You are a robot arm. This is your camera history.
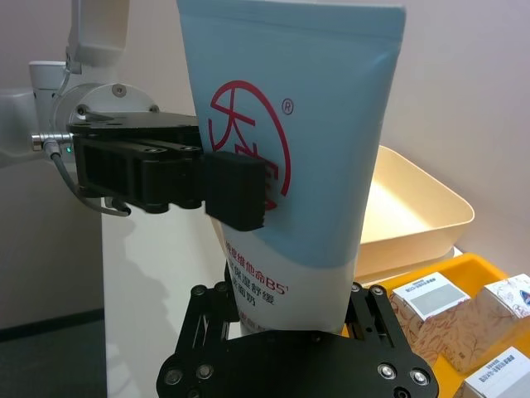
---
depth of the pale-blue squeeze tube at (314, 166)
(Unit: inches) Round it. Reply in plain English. 3in, roughly.
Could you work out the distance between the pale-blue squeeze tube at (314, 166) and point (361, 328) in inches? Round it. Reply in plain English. The distance is about 3in.
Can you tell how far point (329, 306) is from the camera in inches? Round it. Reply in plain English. About 5in from the camera.
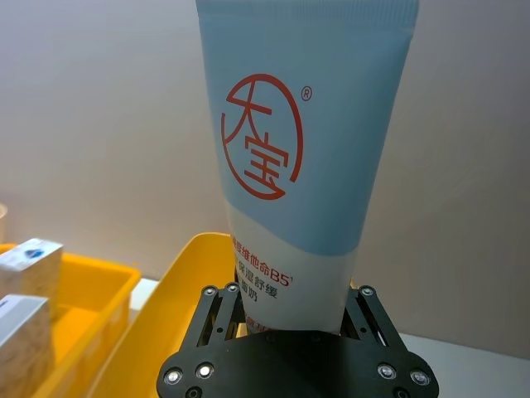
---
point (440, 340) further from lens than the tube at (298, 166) yes
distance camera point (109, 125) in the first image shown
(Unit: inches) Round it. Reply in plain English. It's roughly 4in from the lens.
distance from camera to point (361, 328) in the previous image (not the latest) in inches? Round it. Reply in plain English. It's about 5in away.
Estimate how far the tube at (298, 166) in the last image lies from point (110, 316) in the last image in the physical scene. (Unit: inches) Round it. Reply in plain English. Estimated: 13in.
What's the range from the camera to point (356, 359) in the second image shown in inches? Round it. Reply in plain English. I'd estimate 4in.
